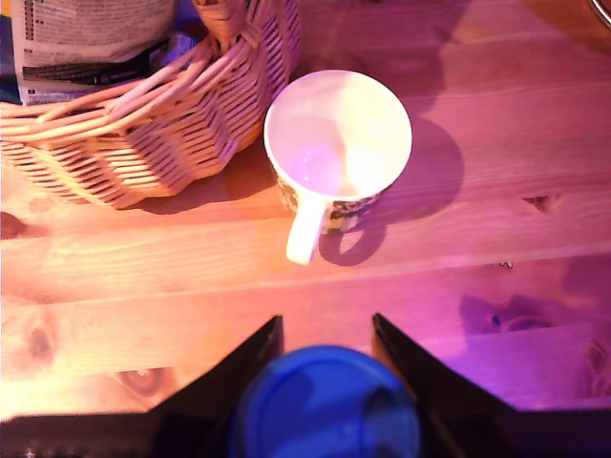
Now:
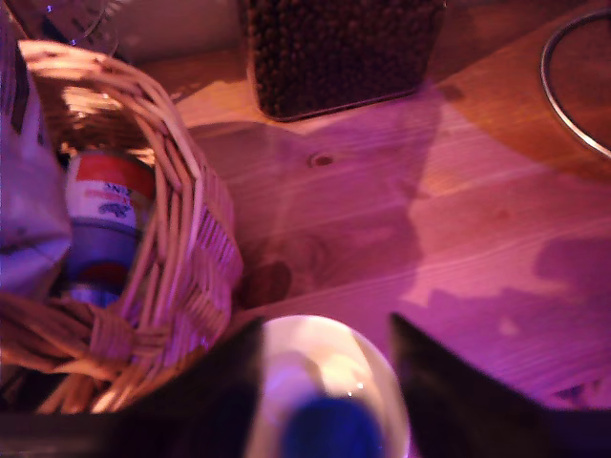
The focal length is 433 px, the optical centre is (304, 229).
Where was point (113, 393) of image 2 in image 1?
[223, 59]
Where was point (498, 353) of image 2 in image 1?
[486, 164]
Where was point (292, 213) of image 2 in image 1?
[341, 37]
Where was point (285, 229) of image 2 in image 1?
[334, 49]
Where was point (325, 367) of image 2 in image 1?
[350, 147]
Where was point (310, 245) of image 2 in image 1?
[352, 64]
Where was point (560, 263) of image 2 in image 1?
[555, 110]
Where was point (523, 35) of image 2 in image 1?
out of view
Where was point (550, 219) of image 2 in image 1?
[556, 76]
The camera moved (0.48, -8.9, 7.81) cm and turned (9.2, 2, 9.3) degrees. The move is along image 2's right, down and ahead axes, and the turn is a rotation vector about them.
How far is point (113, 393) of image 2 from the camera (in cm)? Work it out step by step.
Same point in image 1: (223, 59)
Lens distortion: small
Without the rotation = (223, 59) rotated by (-9.2, -2, -9.3) degrees = (191, 149)
Disparity in y = 149 − 393 = -244 px
Pixels from centre = 149 − 229 = -80 px
Depth = (focal length × move down − pixels from centre × move ahead) / disparity = (433 × (-8.9) − (-80) × 7.81) / (-244) = (-3853.7 − (-624.8)) / (-244) = -3228.9 / (-244) = 13.2 cm
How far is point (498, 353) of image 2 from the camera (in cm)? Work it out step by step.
Same point in image 1: (486, 164)
Lens distortion: small
Without the rotation = (486, 164) rotated by (-9.2, -2, -9.3) degrees = (459, 208)
Disparity in y = 208 − 353 = -145 px
Pixels from centre = 208 − 229 = -21 px
Depth = (focal length × move down − pixels from centre × move ahead) / disparity = (433 × (-8.9) − (-21) × 7.81) / (-145) = (-3853.7 − (-164.01)) / (-145) = -3689.69 / (-145) = 25.4 cm
